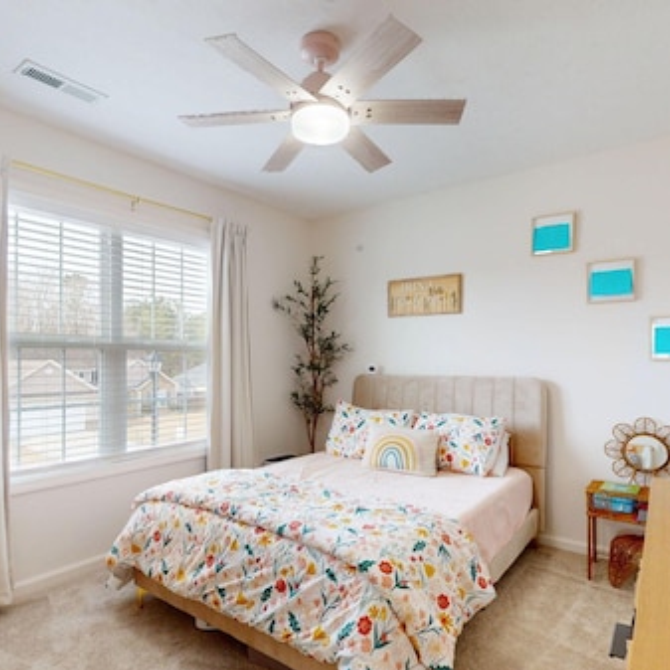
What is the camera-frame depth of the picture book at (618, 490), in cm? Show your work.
Edge pixels: (600, 487), (639, 491)
Real size across the line of sight ≈ 22.9 cm
Apparent size = √((639 − 600)² + (491 − 487)²) = 39 px
Focal length ≈ 470 px
Depth = focal length × real size ÷ apparent size = 470 × 22.9 ÷ 39 = 276.0 cm
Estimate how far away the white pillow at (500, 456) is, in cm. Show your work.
Edge pixels: (506, 431), (497, 477)
Real size across the line of sight ≈ 29.6 cm
Apparent size = √((506 − 497)² + (477 − 431)²) = 47 px
Depth = focal length × real size ÷ apparent size = 470 × 29.6 ÷ 47 = 296.0 cm
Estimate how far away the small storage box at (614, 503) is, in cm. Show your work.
Edge pixels: (592, 500), (637, 506)
Real size across the line of sight ≈ 25.6 cm
Apparent size = √((637 − 592)² + (506 − 500)²) = 45 px
Depth = focal length × real size ÷ apparent size = 470 × 25.6 ÷ 45 = 267.4 cm
